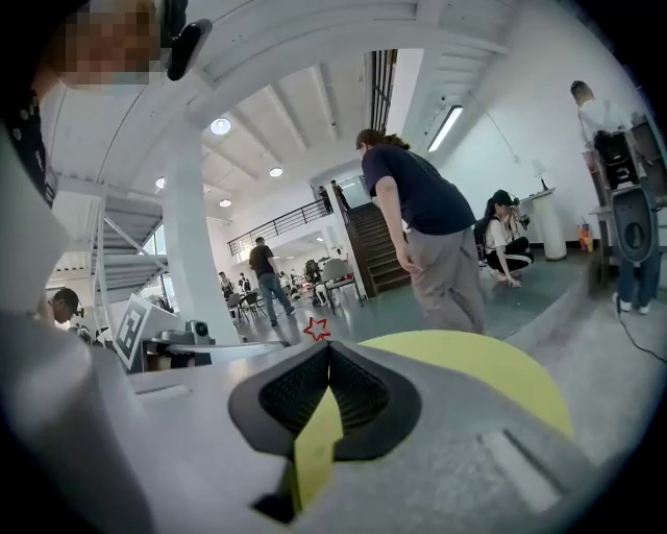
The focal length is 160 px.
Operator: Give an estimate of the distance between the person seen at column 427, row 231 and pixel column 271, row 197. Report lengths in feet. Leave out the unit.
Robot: 25
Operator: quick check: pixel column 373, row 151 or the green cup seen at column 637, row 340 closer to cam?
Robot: Not in the image
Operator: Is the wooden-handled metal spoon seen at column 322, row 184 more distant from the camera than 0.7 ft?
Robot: Not found
